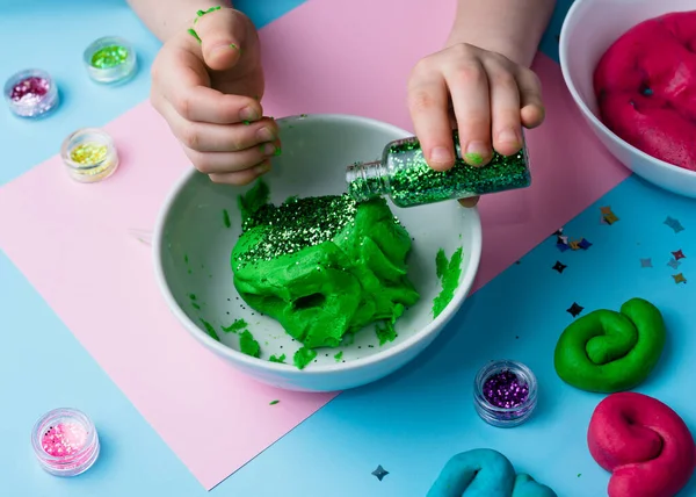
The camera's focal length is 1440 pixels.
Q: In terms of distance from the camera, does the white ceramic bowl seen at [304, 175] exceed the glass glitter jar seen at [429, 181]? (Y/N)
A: Y
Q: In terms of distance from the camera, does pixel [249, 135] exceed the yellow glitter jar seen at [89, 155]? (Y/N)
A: N
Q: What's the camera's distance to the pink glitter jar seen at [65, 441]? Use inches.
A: 26.4 in
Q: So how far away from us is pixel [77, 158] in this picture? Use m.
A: 0.753 m
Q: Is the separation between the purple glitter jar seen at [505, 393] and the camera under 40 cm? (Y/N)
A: N
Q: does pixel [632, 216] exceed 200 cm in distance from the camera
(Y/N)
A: N
